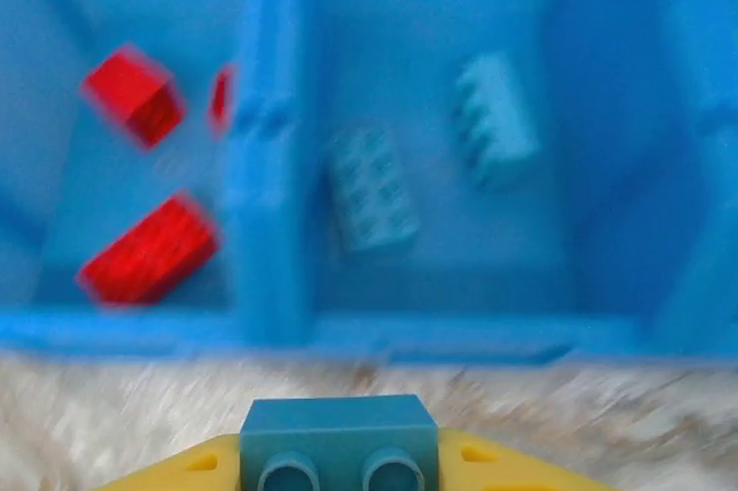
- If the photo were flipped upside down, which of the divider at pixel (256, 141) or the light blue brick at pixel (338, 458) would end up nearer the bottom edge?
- the divider
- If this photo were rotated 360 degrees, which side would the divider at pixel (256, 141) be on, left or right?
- left
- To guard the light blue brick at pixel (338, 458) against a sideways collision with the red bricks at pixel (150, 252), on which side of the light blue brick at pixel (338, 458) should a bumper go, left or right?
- left
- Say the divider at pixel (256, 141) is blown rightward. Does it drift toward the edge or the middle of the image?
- the middle
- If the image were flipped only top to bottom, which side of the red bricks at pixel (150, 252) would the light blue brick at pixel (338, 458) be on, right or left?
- right
